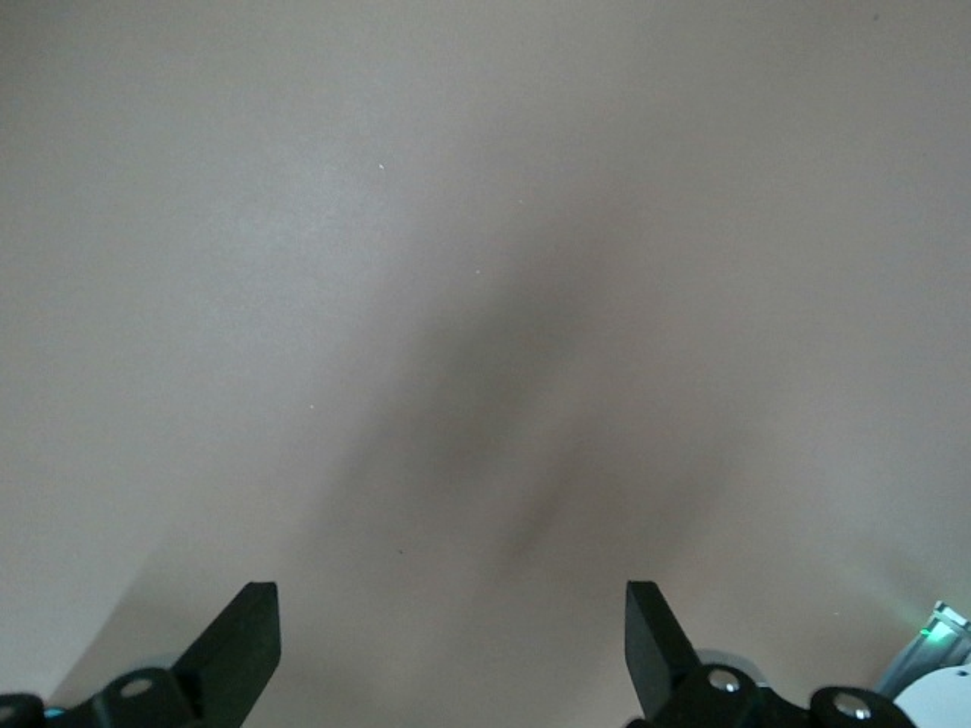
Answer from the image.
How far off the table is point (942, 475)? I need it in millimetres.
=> Approx. 0 mm.
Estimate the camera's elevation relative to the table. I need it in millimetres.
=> Approx. 403 mm.
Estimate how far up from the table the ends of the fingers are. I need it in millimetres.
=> Approx. 254 mm.
